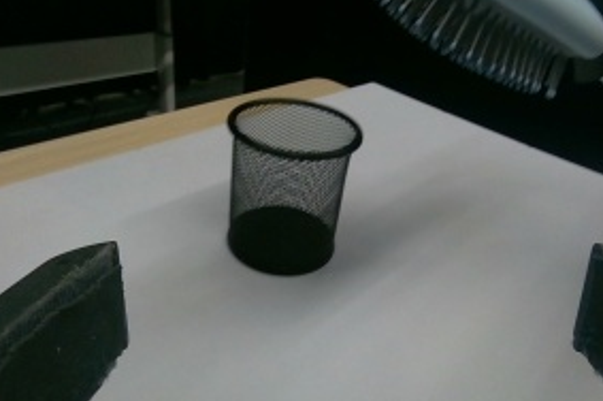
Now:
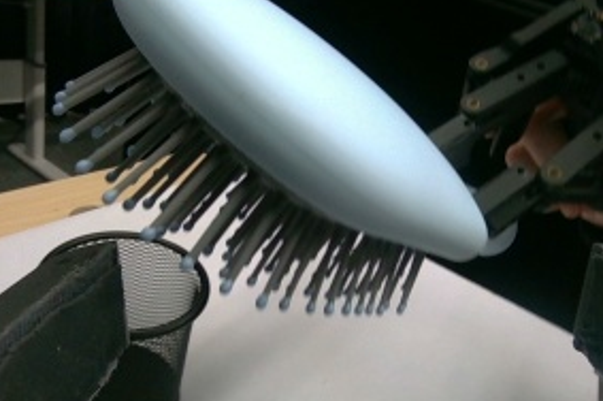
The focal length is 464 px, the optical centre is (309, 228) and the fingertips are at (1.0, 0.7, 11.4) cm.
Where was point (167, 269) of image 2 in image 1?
[322, 121]
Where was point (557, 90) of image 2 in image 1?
out of view
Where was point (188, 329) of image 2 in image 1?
[346, 162]
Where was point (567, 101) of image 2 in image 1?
out of view
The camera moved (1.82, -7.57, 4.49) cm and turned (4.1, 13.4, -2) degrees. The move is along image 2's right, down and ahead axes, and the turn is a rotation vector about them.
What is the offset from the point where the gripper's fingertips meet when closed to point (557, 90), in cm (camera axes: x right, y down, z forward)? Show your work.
In image 1: out of view, so can't triangulate
Depth by eye ~ 19.5 cm
Right of the camera = (x - centre x) * depth / focal length = (557 - 309) * 19.5 / 464 = 10.4 cm
Down from the camera = (y - centre y) * depth / focal length = (90 - 228) * 19.5 / 464 = -5.8 cm
From the fingertips = (right, down, depth) - fingertips = (10.4, -5.8, 19.5) - (1.0, 0.7, 11.4) = (9.4, -6.5, 8.1) cm
Would closing now pinch that exact spot? no
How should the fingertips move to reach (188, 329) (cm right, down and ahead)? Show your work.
In image 1: (346, 162)
Lens distortion: small
Corrected for the turn = (346, 162) rotated by (-4.1, -13.4, 2) degrees = (239, 195)
Shift in y = 195 - 329 = -134 px
Pixels from centre = 195 - 228 = -33 px
Depth = (focal length * move down - pixels from centre * move ahead) / shift = (464 * (-7.57) - (-33) * 4.49) / (-134) = (-3512.48 - (-148.17)) / (-134) = -3364.31 / (-134) = 25.1 cm
Right of the camera = (x - centre x) * depth / focal length = (188 - 309) * 25.1 / 464 = -6.5 cm
Down from the camera = (y - centre y) * depth / focal length = (329 - 228) * 25.1 / 464 = 5.5 cm
From the fingertips = (right, down, depth) - fingertips = (-6.5, 5.5, 25.1) - (1.0, 0.7, 11.4) = (-7.5, 4.8, 13.7) cm
Would closing now pinch that exact spot? no
